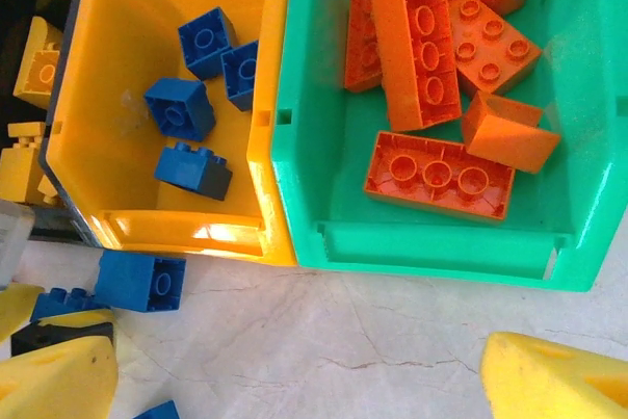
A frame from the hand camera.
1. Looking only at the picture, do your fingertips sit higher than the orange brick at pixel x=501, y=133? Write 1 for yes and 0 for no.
0
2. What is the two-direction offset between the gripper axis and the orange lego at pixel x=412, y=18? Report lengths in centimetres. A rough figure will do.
6 centimetres right / 7 centimetres up
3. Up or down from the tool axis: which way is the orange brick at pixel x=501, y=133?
up
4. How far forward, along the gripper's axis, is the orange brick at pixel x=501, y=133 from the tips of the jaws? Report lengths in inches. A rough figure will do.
4 inches
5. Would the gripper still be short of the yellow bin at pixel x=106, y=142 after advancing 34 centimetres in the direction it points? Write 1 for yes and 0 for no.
0
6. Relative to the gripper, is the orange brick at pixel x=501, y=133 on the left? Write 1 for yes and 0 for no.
0
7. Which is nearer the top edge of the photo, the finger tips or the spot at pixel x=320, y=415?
the finger tips
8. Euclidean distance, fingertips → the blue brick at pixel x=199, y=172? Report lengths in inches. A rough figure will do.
6 inches
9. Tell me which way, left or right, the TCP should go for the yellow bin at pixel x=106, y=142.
left
